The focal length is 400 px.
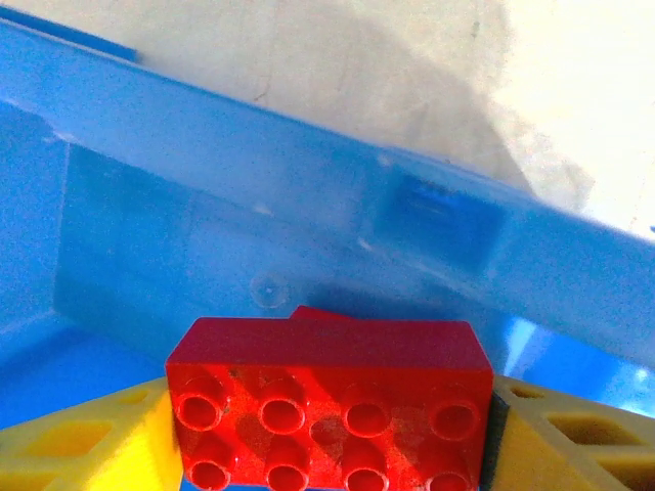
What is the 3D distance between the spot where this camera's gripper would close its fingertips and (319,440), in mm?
14

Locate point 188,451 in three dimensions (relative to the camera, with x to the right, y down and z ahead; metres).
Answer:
(-0.027, 0.042, 0.081)

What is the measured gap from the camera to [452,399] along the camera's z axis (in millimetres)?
73

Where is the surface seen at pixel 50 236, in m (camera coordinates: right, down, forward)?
(-0.132, -0.005, 0.193)

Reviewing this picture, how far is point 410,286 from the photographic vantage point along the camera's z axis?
0.499 feet

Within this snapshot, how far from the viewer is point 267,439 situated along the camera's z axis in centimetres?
8.0

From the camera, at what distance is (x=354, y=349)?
8.0 cm

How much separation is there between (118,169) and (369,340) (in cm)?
14.9

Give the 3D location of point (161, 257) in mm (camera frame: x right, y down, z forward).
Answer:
(-74, 5, 184)

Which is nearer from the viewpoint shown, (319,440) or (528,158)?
(319,440)

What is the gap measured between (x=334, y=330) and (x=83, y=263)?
0.17 meters

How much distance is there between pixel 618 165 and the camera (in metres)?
0.13

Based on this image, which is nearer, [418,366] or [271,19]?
[418,366]

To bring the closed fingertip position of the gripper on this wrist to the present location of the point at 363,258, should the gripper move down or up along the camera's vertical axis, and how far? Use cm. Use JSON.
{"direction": "up", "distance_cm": 3.1}

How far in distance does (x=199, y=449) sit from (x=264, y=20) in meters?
0.14

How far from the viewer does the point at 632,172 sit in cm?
12.8

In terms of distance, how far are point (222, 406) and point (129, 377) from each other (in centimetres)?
13.3

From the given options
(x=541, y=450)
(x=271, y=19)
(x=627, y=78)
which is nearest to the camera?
(x=541, y=450)

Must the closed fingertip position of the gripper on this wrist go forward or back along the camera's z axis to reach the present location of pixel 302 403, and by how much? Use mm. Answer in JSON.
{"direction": "back", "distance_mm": 17}

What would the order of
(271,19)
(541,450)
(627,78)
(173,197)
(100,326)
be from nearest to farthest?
(541,450), (627,78), (271,19), (173,197), (100,326)

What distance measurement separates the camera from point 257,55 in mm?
152

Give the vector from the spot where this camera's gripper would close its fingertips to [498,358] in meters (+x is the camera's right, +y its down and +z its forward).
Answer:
(0.064, 0.006, 0.055)

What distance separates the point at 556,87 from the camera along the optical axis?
0.13 m

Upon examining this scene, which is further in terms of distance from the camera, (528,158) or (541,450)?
(528,158)

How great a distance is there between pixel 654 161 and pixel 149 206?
18.9 centimetres

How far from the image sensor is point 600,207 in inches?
5.21

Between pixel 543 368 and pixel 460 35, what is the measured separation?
0.393 ft
